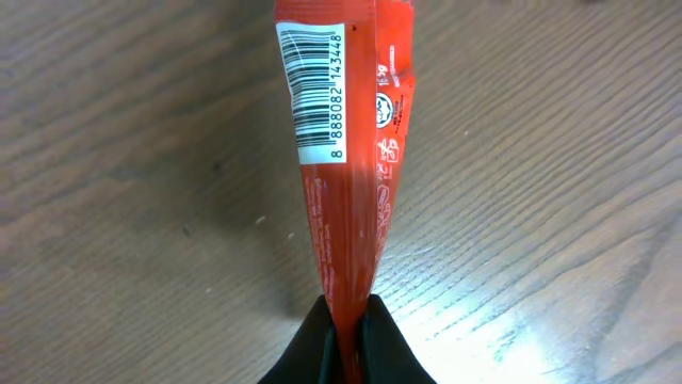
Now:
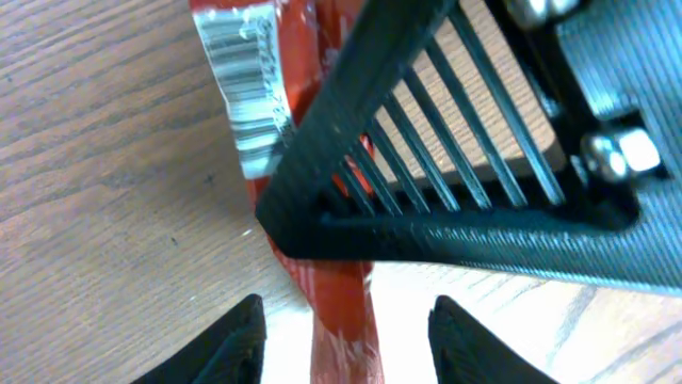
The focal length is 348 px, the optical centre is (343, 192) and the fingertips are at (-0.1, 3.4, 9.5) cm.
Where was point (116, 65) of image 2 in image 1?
[115, 52]
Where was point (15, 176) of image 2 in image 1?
[23, 174]
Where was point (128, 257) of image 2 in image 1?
[141, 251]
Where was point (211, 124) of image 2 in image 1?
[216, 108]
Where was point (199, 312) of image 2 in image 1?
[215, 304]
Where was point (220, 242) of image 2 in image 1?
[233, 231]
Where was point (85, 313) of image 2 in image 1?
[103, 309]
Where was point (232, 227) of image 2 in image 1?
[245, 215]
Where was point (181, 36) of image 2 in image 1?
[181, 15]
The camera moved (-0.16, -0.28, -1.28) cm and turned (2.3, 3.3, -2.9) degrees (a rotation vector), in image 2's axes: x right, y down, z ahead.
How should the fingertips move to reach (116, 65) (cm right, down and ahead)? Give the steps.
In image 1: (115, 52)
Lens distortion: small
Corrected for the turn = (115, 52) rotated by (-2.3, -3.3, 2.9) degrees = (97, 51)
Disparity in x = 97 − 116 = -19 px
Pixels from centre = 97 − 343 = -246 px
Depth = (focal length × move right − pixels from centre × move ahead) / disparity = (348 × (-0.16) − (-246) × (-1.28)) / (-19) = (-55.68 − 314.88) / (-19) = -370.56 / (-19) = 19.5 cm
Right of the camera ≈ -12.9 cm
Down from the camera ≈ -7.2 cm
From the fingertips = (right, down, depth) − fingertips = (-12.9, -7.2, 19.5) − (-0.1, 3.4, 9.5) = (-12.8, -10.6, 10.0) cm
Between the fingers? no
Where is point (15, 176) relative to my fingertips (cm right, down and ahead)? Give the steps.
In image 1: (23, 174)
Lens distortion: small
Corrected for the turn = (23, 174) rotated by (-2.3, -3.3, 2.9) degrees = (-14, 170)
Disparity in x = -14 − 15 = -29 px
Pixels from centre = -14 − 343 = -357 px
Depth = (focal length × move right − pixels from centre × move ahead) / disparity = (348 × (-0.16) − (-357) × (-1.28)) / (-29) = (-55.68 − 456.96) / (-29) = -512.64 / (-29) = 17.7 cm
Right of the camera ≈ -17.0 cm
Down from the camera ≈ -0.8 cm
From the fingertips = (right, down, depth) − fingertips = (-17.0, -0.8, 17.7) − (-0.1, 3.4, 9.5) = (-16.9, -4.2, 8.2) cm
Between the fingers? no
